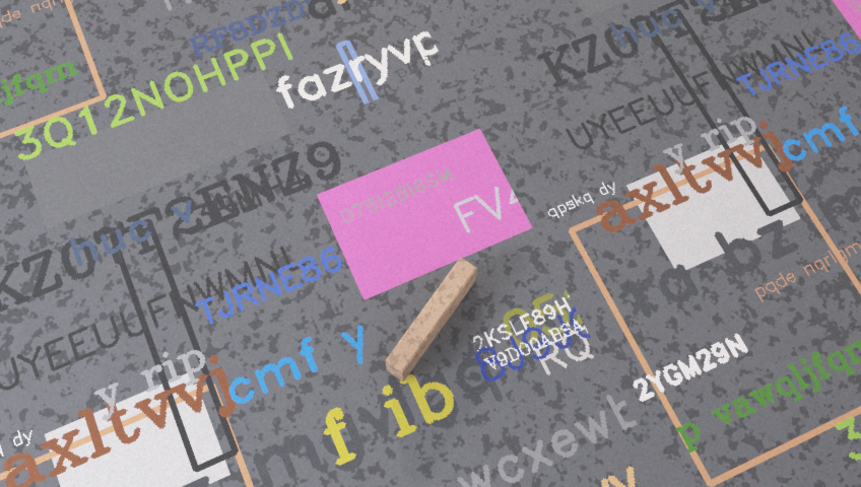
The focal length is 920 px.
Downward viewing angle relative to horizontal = 69 degrees
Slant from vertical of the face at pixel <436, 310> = 89 degrees
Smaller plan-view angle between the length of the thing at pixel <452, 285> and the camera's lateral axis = 55 degrees
